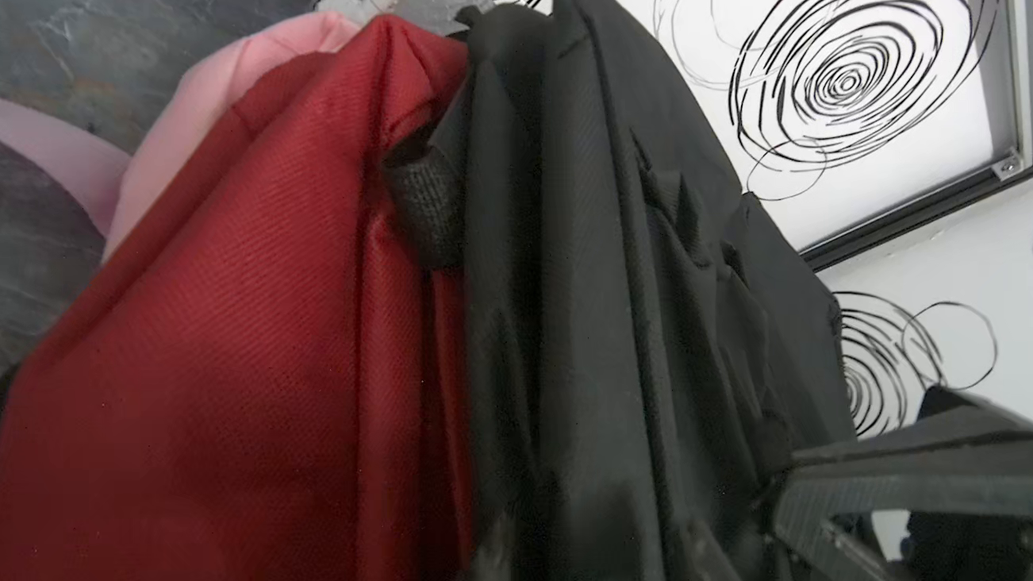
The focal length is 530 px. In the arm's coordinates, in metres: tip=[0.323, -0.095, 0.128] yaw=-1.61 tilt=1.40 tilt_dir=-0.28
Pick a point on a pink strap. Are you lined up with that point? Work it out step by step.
Pink strap: at (81, 159)
Where the gripper would land if lowered vertically: (593, 538)
Gap right in the image ≈ -0.097 m
Gap up in the image ≈ 0.099 m
Image right, in the arm's axes = (cos(yaw), sin(yaw)) = (cos(-1.61), sin(-1.61)) = (-0.039, -0.999)
Image up, in the arm's axes = (-sin(yaw), cos(yaw)) = (0.999, -0.039)
Move = gap right × image right + gap up × image up = -0.097 × (-0.039, -0.999) + 0.099 × (0.999, -0.039) = (0.103, 0.093) m
Target = tip + move = (0.323, -0.095) + (0.103, 0.093) = (0.426, -0.002) m
Length of the move = √(0.103² + 0.093²) = 0.139 m
Lined up (within 0.02 m)? 0.139 ≥ 0.02, so no
